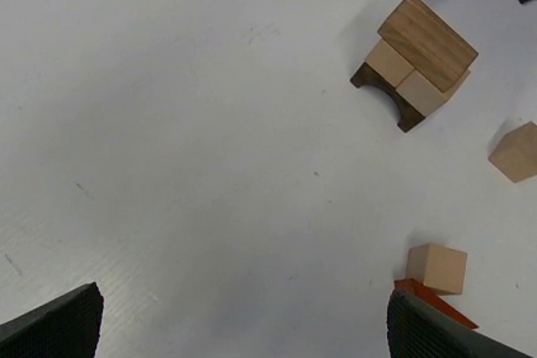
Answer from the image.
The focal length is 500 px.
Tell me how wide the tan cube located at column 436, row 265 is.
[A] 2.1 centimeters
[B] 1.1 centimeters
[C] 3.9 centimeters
C
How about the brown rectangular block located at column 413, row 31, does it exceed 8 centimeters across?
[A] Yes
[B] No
B
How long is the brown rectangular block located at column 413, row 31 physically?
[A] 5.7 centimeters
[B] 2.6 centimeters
A
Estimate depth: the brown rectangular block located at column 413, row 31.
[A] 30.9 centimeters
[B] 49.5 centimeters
A
